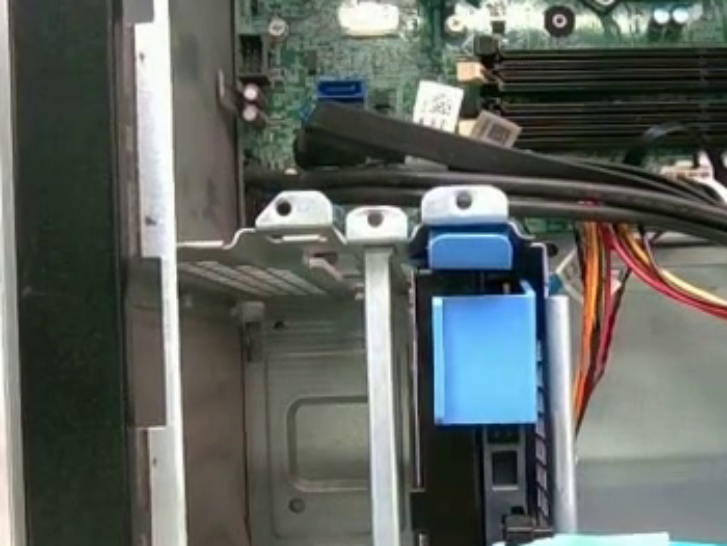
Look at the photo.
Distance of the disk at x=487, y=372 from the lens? 16.3 cm
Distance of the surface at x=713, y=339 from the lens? 31.2 cm
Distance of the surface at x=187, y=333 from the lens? 25.4 cm
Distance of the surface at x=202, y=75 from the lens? 28.2 cm
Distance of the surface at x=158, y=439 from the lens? 15.8 cm
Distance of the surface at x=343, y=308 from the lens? 32.1 cm
